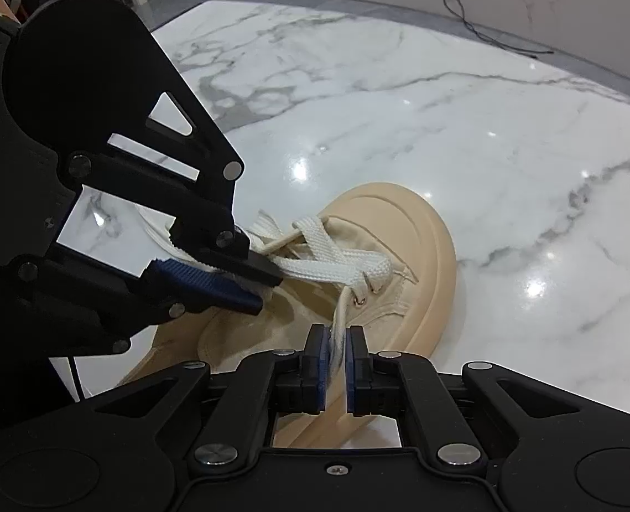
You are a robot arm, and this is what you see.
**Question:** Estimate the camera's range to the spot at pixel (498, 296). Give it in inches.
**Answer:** 10.3 in

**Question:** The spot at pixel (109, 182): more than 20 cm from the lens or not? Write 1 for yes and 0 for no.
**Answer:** 0

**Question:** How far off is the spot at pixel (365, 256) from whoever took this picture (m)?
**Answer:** 0.209 m

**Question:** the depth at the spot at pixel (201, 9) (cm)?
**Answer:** 69.3 cm

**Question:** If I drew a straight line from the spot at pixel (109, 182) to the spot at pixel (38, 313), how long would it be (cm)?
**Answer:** 5.4 cm

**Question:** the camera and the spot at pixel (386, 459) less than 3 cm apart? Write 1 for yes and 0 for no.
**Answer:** 0

